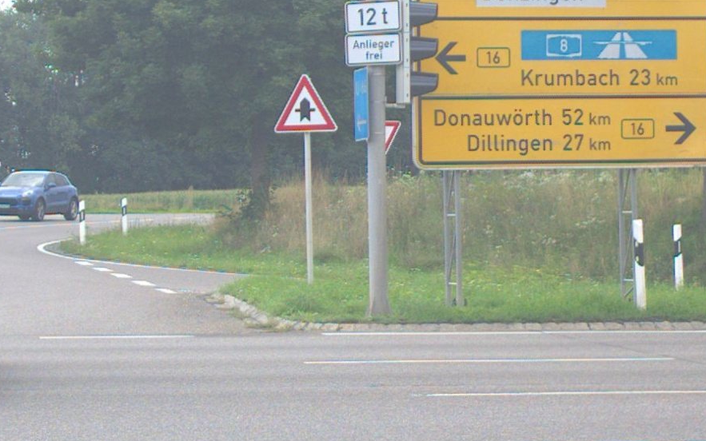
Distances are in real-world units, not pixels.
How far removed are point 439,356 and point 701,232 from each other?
19.5 meters

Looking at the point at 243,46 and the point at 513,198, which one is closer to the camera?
the point at 513,198

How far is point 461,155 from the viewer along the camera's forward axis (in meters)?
29.8

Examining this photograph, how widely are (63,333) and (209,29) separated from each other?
3276 centimetres

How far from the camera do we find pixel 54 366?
2165 cm

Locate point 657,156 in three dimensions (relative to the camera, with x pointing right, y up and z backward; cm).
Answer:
(335, 70, -3023)

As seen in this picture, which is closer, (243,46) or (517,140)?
(517,140)

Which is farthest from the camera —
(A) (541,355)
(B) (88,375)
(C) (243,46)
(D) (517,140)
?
(C) (243,46)

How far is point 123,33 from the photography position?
59467 mm

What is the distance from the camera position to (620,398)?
19245mm

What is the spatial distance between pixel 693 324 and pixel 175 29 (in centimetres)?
3109

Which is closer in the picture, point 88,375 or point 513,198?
point 88,375

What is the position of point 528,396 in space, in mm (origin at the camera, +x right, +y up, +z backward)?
(1232, -1228, -19195)

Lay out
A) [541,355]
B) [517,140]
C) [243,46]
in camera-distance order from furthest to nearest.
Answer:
[243,46]
[517,140]
[541,355]

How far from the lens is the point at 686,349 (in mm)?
23996

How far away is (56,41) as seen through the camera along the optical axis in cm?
6224

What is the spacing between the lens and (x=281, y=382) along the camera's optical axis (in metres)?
20.2

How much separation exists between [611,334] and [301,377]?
6.56 metres

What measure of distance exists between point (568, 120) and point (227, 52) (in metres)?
28.9

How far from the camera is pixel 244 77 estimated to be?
5864cm

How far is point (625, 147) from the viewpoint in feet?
98.8

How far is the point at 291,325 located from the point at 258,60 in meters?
32.2

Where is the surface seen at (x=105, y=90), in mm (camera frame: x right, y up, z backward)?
(-5499, 2866, -60694)
